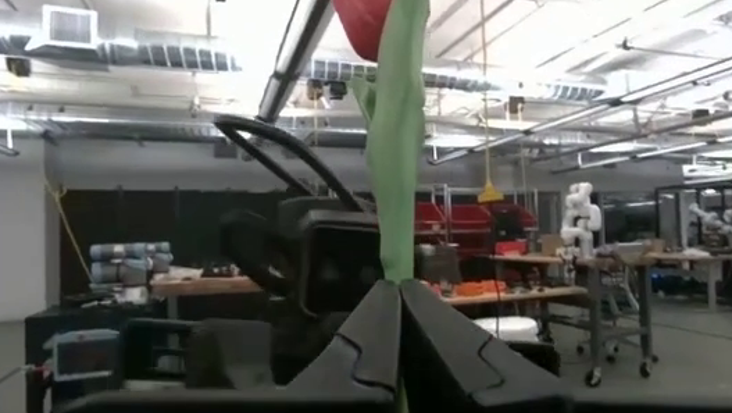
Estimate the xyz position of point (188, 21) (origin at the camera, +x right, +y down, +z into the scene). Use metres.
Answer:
(-1.448, -1.502, 3.636)

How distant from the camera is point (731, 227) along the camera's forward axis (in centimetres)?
513.7

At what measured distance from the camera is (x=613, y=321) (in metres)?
3.78

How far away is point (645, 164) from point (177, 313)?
5384 mm

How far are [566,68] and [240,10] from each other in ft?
10.77

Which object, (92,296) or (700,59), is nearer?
(92,296)

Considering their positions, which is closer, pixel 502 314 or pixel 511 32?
pixel 502 314

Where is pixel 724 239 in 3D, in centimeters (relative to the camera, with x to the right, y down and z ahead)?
(407.1, 38.0, 514.0)

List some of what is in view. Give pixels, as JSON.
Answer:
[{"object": "red tulip", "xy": [366, 2]}]

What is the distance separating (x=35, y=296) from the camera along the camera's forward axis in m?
4.39

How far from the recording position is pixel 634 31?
13.506 feet

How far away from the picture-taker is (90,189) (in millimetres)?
4238

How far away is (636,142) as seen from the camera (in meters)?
5.25

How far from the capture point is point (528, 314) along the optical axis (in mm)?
3497

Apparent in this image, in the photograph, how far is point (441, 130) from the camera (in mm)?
5098

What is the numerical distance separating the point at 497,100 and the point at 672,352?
295.9 centimetres

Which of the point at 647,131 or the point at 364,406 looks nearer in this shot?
the point at 364,406

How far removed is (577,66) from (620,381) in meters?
3.06
